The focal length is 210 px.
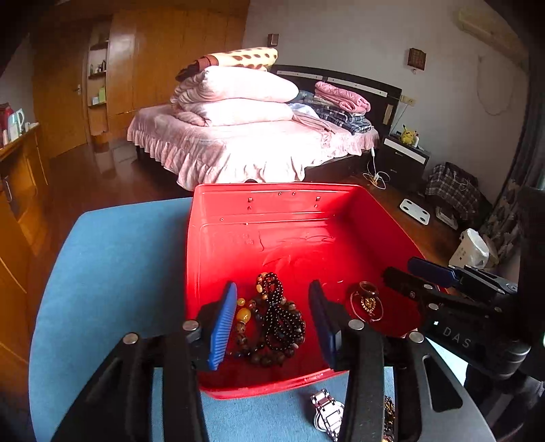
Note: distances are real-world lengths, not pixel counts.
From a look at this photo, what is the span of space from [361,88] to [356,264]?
8.048 ft

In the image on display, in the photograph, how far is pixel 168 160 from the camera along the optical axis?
1028mm

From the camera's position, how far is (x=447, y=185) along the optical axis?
1436 mm

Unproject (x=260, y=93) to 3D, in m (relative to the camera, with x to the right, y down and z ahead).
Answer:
(-0.066, -0.738, 0.937)

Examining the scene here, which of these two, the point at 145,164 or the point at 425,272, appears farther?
the point at 145,164

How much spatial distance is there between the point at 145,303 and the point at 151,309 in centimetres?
1.1

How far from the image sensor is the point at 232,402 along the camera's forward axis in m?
0.129

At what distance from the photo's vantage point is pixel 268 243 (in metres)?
0.280

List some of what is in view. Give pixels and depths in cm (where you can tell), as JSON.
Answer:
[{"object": "blue table", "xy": [112, 272], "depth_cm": 20.2}, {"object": "red tray", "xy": [273, 218], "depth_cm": 30.8}, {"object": "silver watch", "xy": [327, 413]}, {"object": "black bead necklace", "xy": [283, 323]}, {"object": "brown bead bracelet", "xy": [244, 316]}]

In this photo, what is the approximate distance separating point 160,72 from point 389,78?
118.26 inches

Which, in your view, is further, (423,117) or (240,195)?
(423,117)

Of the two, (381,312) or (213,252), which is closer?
(381,312)

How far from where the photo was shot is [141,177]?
59.82 inches

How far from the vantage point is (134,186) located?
1.401 meters

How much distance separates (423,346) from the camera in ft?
0.180

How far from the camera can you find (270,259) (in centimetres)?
26.0

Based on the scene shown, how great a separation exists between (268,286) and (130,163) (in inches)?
88.18

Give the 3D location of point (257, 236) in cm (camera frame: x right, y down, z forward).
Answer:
(-2.1, 0.6, 28.7)
